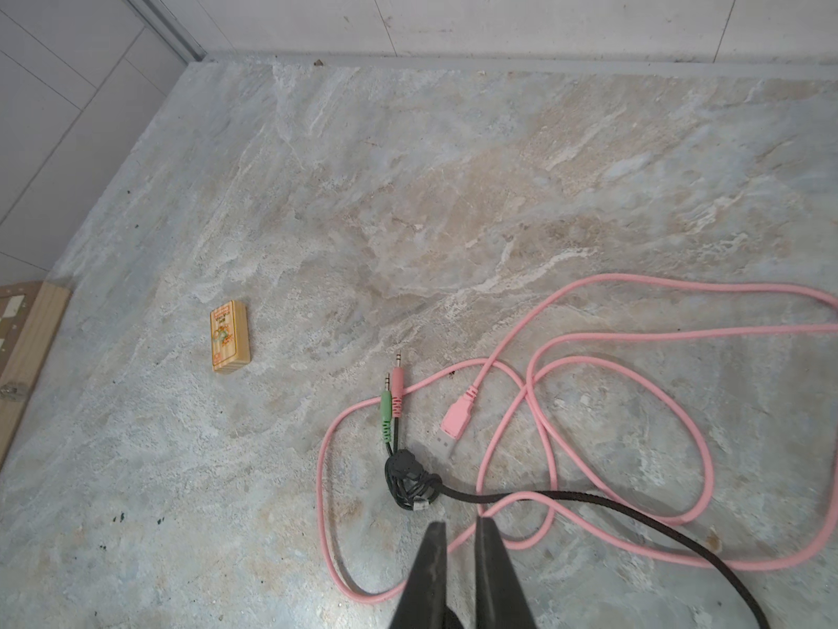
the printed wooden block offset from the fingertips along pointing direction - 8.9 in
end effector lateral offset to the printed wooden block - 8.0 in left
